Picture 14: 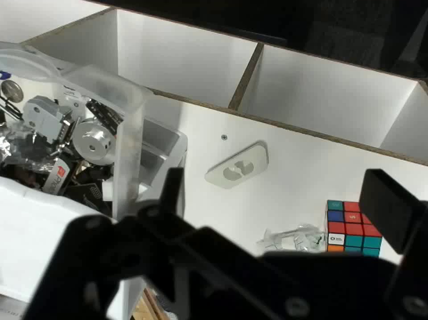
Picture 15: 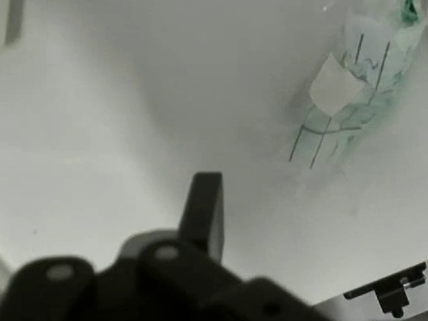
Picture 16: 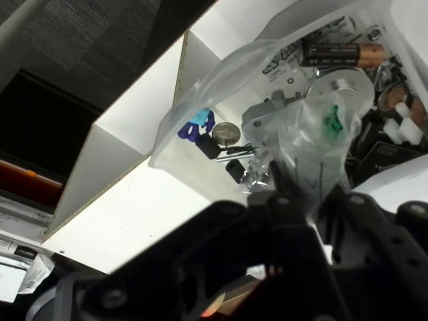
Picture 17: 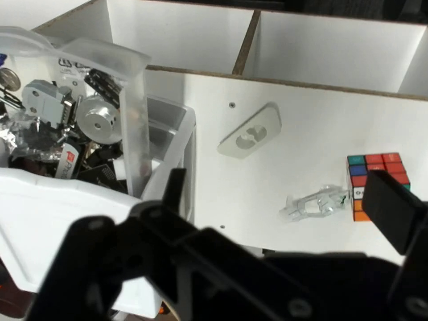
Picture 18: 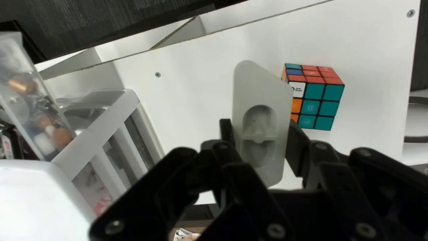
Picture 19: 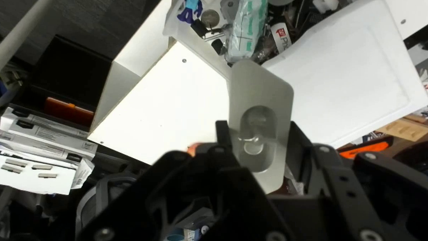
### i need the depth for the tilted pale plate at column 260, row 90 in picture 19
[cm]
The tilted pale plate at column 260, row 90 in picture 19 has a depth from the camera of 15.9 cm.

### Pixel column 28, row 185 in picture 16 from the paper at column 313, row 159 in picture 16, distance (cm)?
The direct distance between pixel column 28, row 185 in picture 16 and the paper at column 313, row 159 in picture 16 works out to 110.2 cm.

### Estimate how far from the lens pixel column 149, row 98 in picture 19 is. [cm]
Pixel column 149, row 98 in picture 19 lies at roughly 52.3 cm from the camera.

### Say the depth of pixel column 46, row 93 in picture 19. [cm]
Measured from the camera, pixel column 46, row 93 in picture 19 is 103.1 cm away.

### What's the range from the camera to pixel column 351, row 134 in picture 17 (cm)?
Along the camera's viewing axis, pixel column 351, row 134 in picture 17 is 38.2 cm out.

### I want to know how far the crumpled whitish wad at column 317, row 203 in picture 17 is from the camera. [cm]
The depth of the crumpled whitish wad at column 317, row 203 in picture 17 is 45.3 cm.

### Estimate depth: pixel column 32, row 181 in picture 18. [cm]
Pixel column 32, row 181 in picture 18 appears at a camera distance of 22.4 cm.

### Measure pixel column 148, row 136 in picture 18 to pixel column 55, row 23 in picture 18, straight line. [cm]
The straight-line distance between pixel column 148, row 136 in picture 18 and pixel column 55, row 23 in picture 18 is 113.9 cm.

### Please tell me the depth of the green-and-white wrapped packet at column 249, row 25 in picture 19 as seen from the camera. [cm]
The distance between the camera and the green-and-white wrapped packet at column 249, row 25 in picture 19 comes out to 25.9 cm.

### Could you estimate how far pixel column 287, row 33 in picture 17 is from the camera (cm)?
Along the camera's viewing axis, pixel column 287, row 33 in picture 17 is 61.9 cm out.

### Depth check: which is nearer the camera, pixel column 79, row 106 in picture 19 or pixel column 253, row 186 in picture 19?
Comparing how far pixel column 79, row 106 in picture 19 and pixel column 253, row 186 in picture 19 are from the camera, the nearer is pixel column 253, row 186 in picture 19.

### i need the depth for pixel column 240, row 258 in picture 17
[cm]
The camera sees pixel column 240, row 258 in picture 17 at a depth of 8.5 cm.

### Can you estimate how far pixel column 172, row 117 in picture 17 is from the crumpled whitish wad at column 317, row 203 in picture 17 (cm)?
The real-world distance between the crumpled whitish wad at column 317, row 203 in picture 17 and pixel column 172, row 117 in picture 17 is approximately 23.4 cm.

